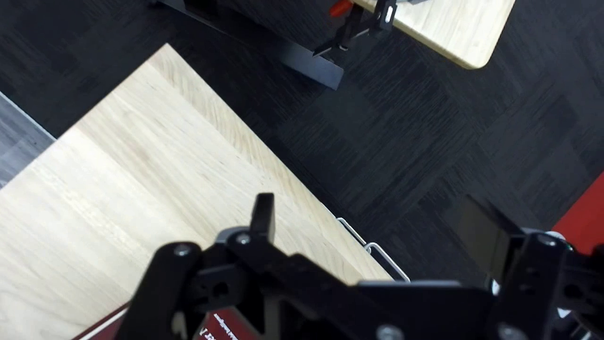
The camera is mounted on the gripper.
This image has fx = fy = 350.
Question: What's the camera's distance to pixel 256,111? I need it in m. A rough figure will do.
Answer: ~1.18 m

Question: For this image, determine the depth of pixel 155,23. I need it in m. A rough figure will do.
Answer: ~1.07 m

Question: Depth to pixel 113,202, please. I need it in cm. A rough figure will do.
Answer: ~32 cm

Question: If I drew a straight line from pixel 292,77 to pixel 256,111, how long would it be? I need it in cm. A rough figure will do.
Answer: ~17 cm

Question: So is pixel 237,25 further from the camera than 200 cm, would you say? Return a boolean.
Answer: false

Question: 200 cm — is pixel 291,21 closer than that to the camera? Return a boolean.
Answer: true

